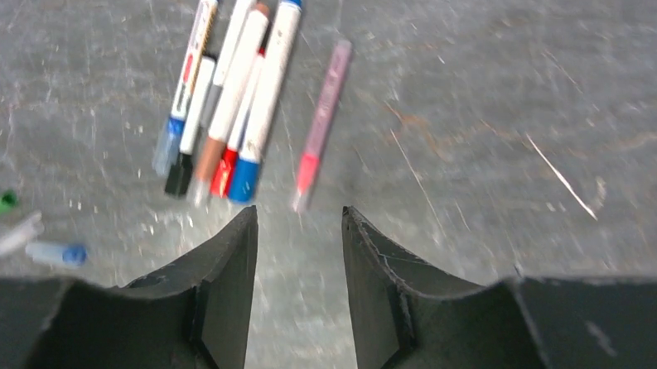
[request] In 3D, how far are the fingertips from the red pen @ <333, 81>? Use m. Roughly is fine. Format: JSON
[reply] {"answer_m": 0.13}
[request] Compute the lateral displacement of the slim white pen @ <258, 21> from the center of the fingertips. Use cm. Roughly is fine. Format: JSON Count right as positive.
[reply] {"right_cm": -3}
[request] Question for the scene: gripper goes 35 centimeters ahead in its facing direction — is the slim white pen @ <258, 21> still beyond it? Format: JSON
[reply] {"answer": false}
